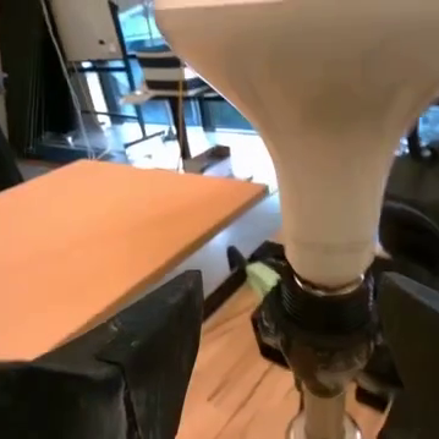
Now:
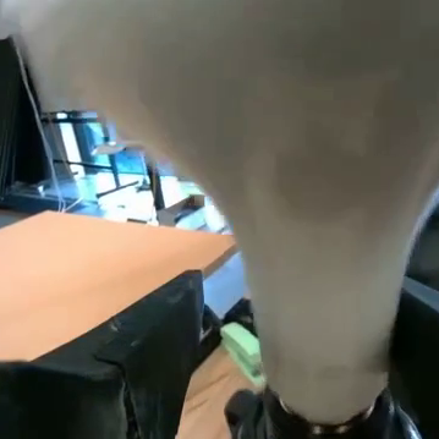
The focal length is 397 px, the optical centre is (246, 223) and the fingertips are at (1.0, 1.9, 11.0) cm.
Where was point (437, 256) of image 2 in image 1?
[431, 191]
